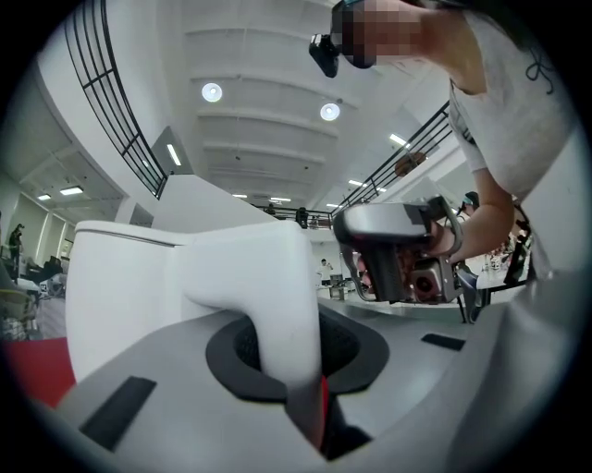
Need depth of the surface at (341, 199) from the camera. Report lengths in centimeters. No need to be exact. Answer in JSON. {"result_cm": 617}
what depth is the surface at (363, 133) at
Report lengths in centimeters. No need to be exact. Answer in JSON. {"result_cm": 361}
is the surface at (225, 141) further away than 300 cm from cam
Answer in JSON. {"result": true}
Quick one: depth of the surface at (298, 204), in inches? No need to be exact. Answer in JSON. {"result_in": 296}
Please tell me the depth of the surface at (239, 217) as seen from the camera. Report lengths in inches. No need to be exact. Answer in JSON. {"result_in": 126}
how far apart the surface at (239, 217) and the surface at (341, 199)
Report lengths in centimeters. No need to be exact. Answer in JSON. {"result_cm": 475}
